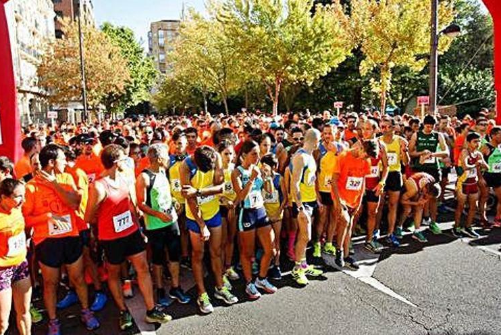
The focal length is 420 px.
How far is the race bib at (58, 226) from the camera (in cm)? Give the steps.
Opposite edges: (47, 225), (72, 225)
Real span ≈ 24.5 cm
Span in pixels = 72 - 47 = 25 px
Distance = focal length * real span / span in pixels = 420 * 24.5 / 25 = 411.6 cm
